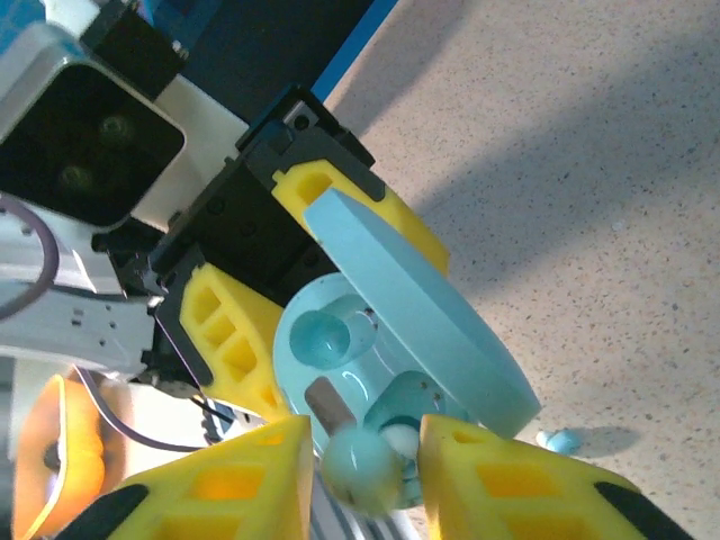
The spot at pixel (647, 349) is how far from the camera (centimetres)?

Around 29 centimeters.

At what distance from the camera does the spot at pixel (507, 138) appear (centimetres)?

Around 42 centimeters.

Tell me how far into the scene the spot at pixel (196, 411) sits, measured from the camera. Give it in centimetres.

Around 60 centimeters.

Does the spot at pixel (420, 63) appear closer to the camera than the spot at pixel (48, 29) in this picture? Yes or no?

No.

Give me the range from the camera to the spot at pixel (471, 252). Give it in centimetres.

Around 40 centimeters.

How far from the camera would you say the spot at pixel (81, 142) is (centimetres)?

Around 11 centimeters.

